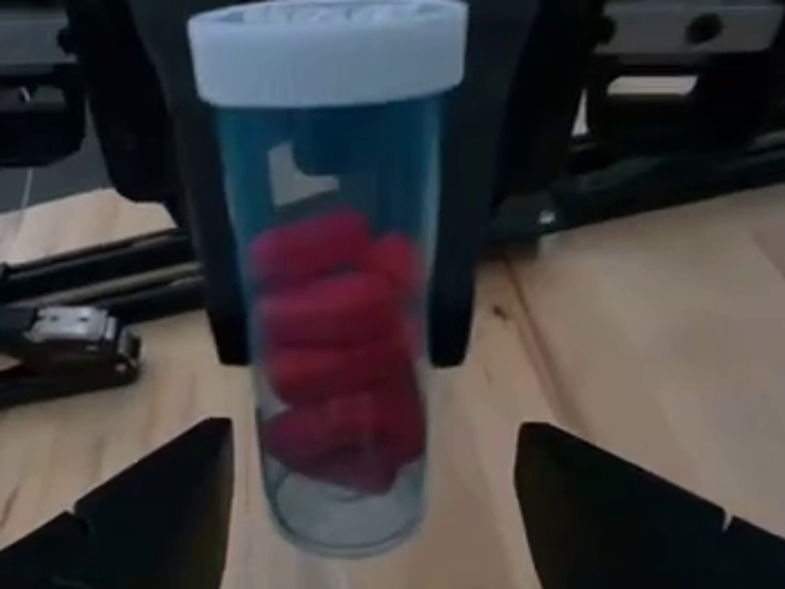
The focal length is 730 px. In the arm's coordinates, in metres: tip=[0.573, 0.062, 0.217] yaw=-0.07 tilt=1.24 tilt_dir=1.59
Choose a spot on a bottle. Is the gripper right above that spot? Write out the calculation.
Bottle: pixel (330, 285)
Spot straight below the gripper: (390, 462)
Offset right in the picture ≈ 0.001 m
Offset up in the picture ≈ -0.008 m (as if seen from straight overhead; perspective puts the point's pixel above the landing spot)
Picture right, in the arm's axes = (cos(yaw), sin(yaw)) = (cos(-0.07), sin(-0.07)) = (0.998, -0.070)
Picture up, in the arm's axes = (-sin(yaw), cos(yaw)) = (0.070, 0.998)
Move = offset right × picture right + offset up × picture up = 0.001 × (0.998, -0.070) + (-0.008) × (0.070, 0.998) = (0.000, -0.008) m
Target = tip + move = (0.573, 0.062) + (0.000, -0.008) = (0.573, 0.054) m
Distance to move = √(0.000² + (-0.008)²) = 0.008 m
Lined up (within 0.02 m)? 0.008 < 0.02, so yes
